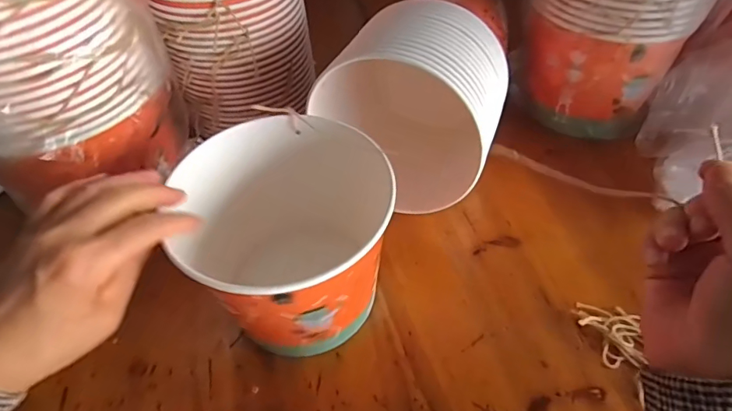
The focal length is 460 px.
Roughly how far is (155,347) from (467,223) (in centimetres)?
30.7

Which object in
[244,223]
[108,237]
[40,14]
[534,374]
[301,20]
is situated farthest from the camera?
[301,20]

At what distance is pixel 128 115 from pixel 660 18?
0.46 meters

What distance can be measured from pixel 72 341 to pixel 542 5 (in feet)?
1.55

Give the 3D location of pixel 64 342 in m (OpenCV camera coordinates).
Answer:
(-0.163, 0.074, 0.251)

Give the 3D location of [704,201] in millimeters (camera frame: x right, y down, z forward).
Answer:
(175, -2, 241)

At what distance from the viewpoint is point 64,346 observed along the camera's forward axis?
25.1 cm

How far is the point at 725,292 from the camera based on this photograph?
22.2cm

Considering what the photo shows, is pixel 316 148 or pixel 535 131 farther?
pixel 535 131

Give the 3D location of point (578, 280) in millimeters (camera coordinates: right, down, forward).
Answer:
(189, 67, 413)

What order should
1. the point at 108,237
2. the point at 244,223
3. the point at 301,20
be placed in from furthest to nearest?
1. the point at 301,20
2. the point at 244,223
3. the point at 108,237

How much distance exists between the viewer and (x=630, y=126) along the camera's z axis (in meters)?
0.52

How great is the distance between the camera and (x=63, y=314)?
245mm

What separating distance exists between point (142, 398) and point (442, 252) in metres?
0.28

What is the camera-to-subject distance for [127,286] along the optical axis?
0.28m

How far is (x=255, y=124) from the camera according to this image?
37.6 centimetres

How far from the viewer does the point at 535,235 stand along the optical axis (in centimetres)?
45.3

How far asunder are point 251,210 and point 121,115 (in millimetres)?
133

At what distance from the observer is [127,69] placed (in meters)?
0.38

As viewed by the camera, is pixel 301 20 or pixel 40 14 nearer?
pixel 40 14

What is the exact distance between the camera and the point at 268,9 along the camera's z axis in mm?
465

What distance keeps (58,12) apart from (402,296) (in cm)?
34.0
